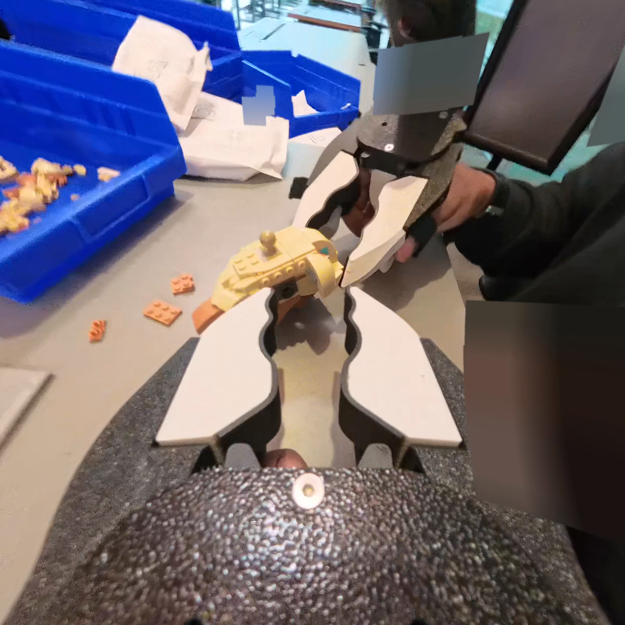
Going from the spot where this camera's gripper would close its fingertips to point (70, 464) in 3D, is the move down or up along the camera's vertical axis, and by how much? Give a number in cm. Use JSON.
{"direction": "down", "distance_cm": 9.6}

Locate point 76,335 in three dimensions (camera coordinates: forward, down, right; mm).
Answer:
(193, 17, -174)

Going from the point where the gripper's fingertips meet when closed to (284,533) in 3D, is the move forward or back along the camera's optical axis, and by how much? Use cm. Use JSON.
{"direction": "back", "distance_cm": 9.9}

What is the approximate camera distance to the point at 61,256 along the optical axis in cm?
19.7

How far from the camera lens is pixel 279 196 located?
33.8 centimetres

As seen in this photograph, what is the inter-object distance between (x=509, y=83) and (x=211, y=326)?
828mm

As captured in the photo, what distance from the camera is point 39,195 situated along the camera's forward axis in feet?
0.87

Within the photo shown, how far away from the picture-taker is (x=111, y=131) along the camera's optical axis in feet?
0.92

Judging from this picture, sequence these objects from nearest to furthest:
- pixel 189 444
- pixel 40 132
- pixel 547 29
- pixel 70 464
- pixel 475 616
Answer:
pixel 475 616, pixel 189 444, pixel 70 464, pixel 40 132, pixel 547 29

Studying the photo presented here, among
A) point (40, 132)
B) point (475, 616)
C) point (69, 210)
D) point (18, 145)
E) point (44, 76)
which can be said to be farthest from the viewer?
point (18, 145)

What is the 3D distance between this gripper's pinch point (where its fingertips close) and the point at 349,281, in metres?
0.05

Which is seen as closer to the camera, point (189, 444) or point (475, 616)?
point (475, 616)

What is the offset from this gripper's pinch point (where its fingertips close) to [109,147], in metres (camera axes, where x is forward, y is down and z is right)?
(0.153, -0.175, -0.228)

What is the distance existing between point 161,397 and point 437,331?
22.4 centimetres

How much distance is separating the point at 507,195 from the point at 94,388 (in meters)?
0.40

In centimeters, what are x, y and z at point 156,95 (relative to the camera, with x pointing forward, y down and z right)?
(24.5, -20.2, -14.5)

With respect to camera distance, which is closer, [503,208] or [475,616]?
[475,616]

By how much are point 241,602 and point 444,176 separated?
216mm

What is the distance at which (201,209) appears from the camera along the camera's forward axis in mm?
302

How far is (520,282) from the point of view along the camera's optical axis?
348mm

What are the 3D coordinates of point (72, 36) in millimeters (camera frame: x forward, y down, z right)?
(384, -404, -352)

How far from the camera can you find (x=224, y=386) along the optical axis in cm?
7.4

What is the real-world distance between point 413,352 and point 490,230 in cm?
28.7

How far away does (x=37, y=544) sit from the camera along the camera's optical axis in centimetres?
12.6

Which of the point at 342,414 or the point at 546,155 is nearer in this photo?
the point at 342,414

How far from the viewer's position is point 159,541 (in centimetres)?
4.3

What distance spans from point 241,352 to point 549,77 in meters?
0.81
